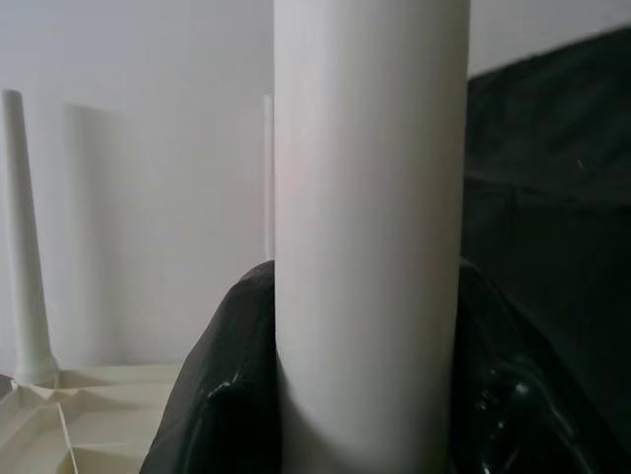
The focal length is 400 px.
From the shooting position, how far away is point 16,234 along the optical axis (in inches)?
19.40

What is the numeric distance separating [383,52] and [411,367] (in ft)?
0.152

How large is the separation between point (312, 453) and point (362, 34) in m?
0.063

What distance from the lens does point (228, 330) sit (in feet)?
0.210

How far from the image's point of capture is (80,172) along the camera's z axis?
521 mm

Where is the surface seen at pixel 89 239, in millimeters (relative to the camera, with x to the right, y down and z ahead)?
(-312, 13, 546)

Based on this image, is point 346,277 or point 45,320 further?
point 45,320

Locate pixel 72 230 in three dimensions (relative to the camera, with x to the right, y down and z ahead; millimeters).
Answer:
(-331, 1, 538)

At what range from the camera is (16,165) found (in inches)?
18.39

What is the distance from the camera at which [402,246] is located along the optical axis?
0.058m

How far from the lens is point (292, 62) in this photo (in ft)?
0.201

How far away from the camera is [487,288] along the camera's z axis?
68 millimetres

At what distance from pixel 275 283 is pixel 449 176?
33 mm

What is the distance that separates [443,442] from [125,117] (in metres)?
0.559

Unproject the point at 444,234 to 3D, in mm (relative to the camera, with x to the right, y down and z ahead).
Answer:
(20, 1, 61)

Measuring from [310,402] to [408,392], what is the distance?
0.015 m

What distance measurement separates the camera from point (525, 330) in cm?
6.0

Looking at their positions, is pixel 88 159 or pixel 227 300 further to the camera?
pixel 88 159

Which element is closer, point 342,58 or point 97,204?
point 342,58

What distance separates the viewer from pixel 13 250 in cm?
49.9
